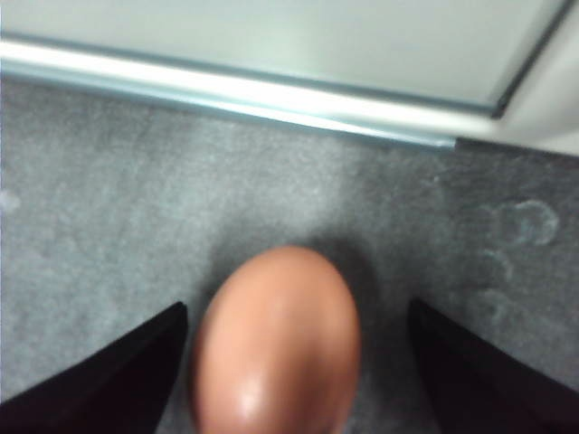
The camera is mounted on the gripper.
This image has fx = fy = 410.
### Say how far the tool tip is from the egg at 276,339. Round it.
1 inch

